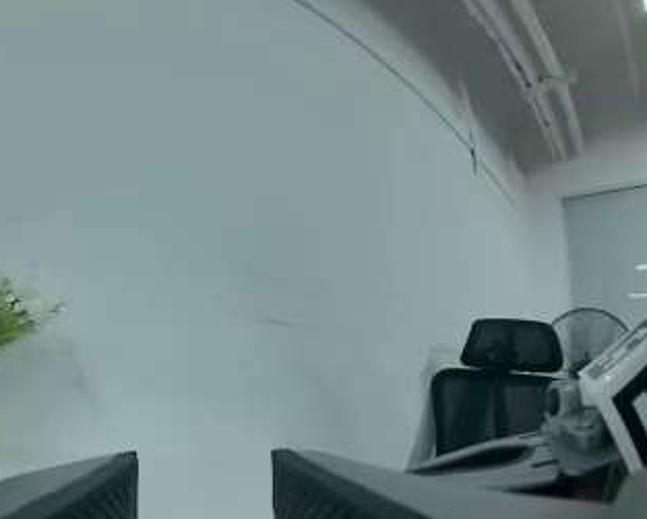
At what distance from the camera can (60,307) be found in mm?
382

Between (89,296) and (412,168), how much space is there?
1.181m

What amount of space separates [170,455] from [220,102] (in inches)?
31.10

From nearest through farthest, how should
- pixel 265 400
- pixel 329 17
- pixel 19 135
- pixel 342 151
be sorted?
pixel 19 135, pixel 265 400, pixel 342 151, pixel 329 17

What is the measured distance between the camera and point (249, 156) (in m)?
0.714

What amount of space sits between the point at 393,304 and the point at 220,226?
24.63 inches

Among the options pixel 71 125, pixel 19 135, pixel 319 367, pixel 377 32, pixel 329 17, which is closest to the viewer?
pixel 19 135

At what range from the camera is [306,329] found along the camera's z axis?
75.7 cm

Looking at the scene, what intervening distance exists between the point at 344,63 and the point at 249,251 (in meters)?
0.837

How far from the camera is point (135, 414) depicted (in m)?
0.443

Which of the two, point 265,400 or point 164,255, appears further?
point 265,400

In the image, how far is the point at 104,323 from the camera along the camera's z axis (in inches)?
17.02

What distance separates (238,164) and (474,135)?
5.756 ft

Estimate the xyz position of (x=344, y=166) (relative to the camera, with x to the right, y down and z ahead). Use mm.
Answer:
(68, -273, 954)

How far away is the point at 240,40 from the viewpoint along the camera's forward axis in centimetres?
76.9

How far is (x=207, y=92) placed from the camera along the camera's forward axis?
2.176 ft

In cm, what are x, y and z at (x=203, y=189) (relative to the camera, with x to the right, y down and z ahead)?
(-24.0, -15.3, 61.4)

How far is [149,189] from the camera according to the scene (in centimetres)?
53.0

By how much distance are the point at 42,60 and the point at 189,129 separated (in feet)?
1.128

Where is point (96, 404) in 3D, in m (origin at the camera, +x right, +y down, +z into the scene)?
(-0.372, 0.251, 0.397)

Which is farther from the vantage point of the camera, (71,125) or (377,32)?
(377,32)

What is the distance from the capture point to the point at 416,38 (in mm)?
1696

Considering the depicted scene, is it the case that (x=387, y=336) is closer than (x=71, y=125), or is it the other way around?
(x=71, y=125)
